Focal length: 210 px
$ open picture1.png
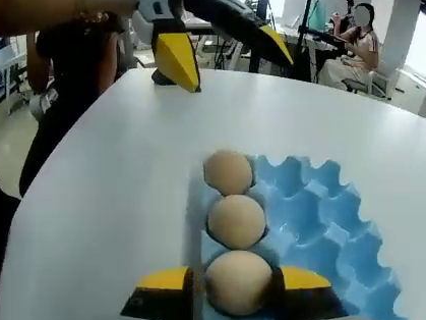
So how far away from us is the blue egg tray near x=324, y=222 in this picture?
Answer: 14.4 centimeters
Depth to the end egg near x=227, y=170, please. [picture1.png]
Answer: 17.1 centimeters
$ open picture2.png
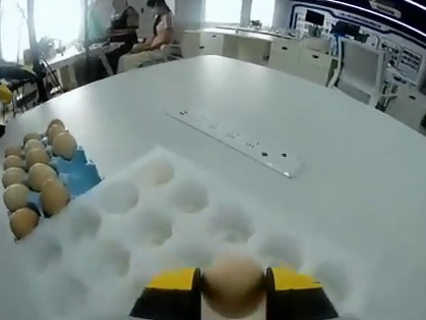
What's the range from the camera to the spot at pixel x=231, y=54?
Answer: 303.4 centimeters
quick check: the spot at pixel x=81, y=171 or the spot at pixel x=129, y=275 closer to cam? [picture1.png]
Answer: The spot at pixel x=129, y=275
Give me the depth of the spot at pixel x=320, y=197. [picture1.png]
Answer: 15.9 centimeters
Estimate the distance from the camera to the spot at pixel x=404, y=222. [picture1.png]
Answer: 17.6 centimeters
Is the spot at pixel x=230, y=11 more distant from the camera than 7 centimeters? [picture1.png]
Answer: Yes
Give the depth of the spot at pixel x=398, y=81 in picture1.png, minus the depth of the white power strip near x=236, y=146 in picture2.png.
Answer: 179.3 centimeters
